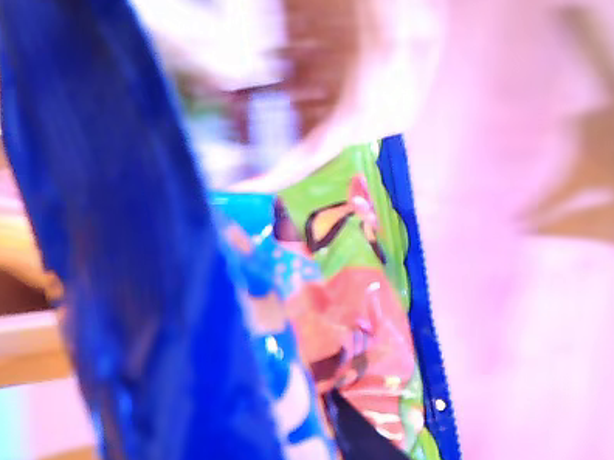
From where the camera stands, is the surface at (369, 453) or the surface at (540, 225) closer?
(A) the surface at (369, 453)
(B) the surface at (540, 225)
(A) the surface at (369, 453)
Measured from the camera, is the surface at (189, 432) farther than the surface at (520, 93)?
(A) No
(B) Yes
(A) No
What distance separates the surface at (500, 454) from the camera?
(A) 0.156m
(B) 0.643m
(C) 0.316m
(C) 0.316m
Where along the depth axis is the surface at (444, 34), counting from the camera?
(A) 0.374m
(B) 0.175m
(A) 0.374m
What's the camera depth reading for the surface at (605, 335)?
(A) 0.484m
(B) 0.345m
(B) 0.345m
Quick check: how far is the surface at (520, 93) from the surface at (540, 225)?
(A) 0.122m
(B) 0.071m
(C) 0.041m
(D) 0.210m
(B) 0.071m
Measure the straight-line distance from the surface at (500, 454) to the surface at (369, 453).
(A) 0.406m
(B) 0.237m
(B) 0.237m
